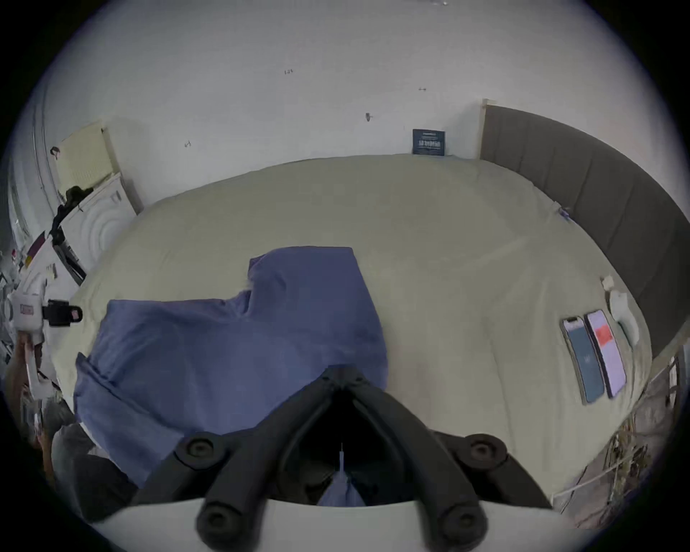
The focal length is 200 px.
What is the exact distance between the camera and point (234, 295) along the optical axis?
0.291 meters

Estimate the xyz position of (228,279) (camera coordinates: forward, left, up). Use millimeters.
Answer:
(320, 203, -6)

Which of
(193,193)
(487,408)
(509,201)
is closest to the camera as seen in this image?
(487,408)

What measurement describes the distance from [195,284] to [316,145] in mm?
849

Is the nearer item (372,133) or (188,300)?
(188,300)

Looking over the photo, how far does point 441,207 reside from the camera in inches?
16.24

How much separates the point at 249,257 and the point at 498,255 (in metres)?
0.453

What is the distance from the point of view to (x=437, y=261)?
30.2 centimetres

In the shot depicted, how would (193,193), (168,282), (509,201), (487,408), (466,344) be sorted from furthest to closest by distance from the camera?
(193,193) > (509,201) > (168,282) > (466,344) > (487,408)

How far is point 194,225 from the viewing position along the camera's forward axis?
1.690 ft

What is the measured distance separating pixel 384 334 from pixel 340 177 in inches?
21.89

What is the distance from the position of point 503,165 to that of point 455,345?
0.734m

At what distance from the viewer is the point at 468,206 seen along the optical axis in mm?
408

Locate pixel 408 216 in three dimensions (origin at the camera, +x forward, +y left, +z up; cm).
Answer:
(39.8, -13.0, 12.4)

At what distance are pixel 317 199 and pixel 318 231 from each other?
0.522 feet

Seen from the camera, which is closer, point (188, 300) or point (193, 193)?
point (188, 300)

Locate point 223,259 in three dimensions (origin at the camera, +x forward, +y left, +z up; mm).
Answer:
(364, 245, 34)

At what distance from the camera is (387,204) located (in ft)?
1.460

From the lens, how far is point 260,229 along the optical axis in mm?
428

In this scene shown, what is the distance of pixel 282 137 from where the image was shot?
0.797 meters

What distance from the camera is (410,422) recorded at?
5.9 cm

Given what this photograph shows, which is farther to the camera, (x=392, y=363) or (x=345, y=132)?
(x=345, y=132)

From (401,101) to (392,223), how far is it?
0.846 meters
